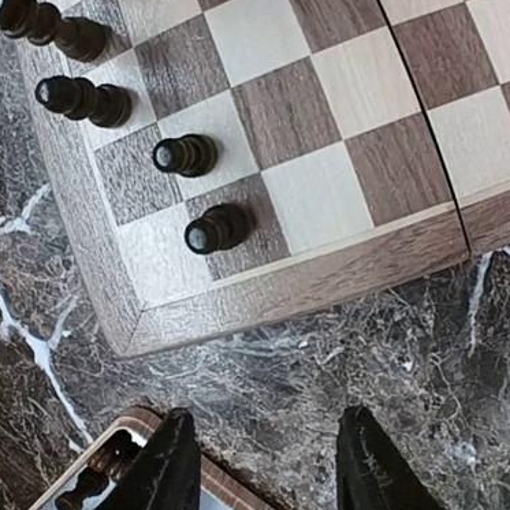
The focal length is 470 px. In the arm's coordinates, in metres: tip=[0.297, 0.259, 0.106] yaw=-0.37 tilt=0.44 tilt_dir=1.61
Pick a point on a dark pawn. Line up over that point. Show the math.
Dark pawn: pixel (15, 12)
Going straight down, the gripper lands at: (310, 309)
Offset right in the image ≈ -0.081 m
Offset up in the image ≈ 0.105 m
Image right, in the arm's axes = (cos(yaw), sin(yaw)) = (cos(-0.37), sin(-0.37)) = (0.932, -0.362)
Image up, in the arm's axes = (-sin(yaw), cos(yaw)) = (0.362, 0.932)
Move = offset right · image right + offset up · image up = -0.081 · (0.932, -0.362) + 0.105 · (0.362, 0.932) = (-0.037, 0.127) m
Goal = tip + move = (0.297, 0.259) + (-0.037, 0.127) = (0.260, 0.386) m
Distance to move = √((-0.037)² + 0.127²) = 0.132 m
Lined up before the move (within 0.02 m)? 0.132 ≥ 0.02, so no
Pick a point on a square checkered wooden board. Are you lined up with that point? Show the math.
Square checkered wooden board: pixel (380, 59)
Going straight down, the gripper lands at: (310, 309)
Offset right in the image ≈ 0.027 m
Offset up in the image ≈ 0.092 m
Image right, in the arm's axes = (cos(yaw), sin(yaw)) = (cos(-0.37), sin(-0.37)) = (0.932, -0.362)
Image up, in the arm's axes = (-sin(yaw), cos(yaw)) = (0.362, 0.932)
Move = offset right · image right + offset up · image up = 0.027 · (0.932, -0.362) + 0.092 · (0.362, 0.932) = (0.058, 0.076) m
Goal = tip + move = (0.297, 0.259) + (0.058, 0.076) = (0.355, 0.335) m
Distance to move = √(0.058² + 0.076²) = 0.096 m
Lined up (within 0.02 m)? 0.096 ≥ 0.02, so no
